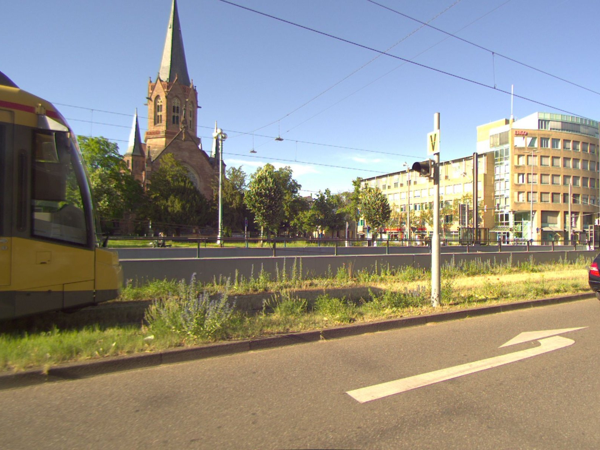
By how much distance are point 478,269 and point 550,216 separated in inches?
2928

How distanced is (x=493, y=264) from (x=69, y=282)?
14.0m

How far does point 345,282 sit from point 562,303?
4.82 metres

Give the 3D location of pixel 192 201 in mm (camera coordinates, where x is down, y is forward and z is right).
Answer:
(-3955, 65042, -18402)

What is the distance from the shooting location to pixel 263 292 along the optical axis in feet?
25.7

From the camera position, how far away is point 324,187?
76813 mm

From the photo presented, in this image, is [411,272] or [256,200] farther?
[256,200]

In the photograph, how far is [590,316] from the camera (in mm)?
6344

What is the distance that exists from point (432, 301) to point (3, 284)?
640 centimetres

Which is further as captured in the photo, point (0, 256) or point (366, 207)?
point (366, 207)

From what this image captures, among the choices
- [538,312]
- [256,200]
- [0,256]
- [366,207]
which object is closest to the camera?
[0,256]

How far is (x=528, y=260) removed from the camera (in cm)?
1406

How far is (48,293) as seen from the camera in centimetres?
503

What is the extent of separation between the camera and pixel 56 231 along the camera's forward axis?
6.53 meters

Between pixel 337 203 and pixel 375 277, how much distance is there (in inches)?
2634

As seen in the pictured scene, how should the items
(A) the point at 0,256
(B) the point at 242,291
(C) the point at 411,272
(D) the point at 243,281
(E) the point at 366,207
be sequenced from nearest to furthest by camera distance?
1. (A) the point at 0,256
2. (B) the point at 242,291
3. (D) the point at 243,281
4. (C) the point at 411,272
5. (E) the point at 366,207

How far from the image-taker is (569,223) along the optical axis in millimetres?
73348

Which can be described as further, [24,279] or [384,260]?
[384,260]

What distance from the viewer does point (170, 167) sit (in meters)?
71.1

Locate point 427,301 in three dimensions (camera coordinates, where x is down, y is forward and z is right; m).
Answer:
(1.44, 7.11, 2.52)

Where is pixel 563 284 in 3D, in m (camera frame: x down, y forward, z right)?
(1.48, 9.14, 6.82)

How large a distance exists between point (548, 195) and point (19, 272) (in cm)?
8537

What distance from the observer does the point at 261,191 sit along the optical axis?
116 feet
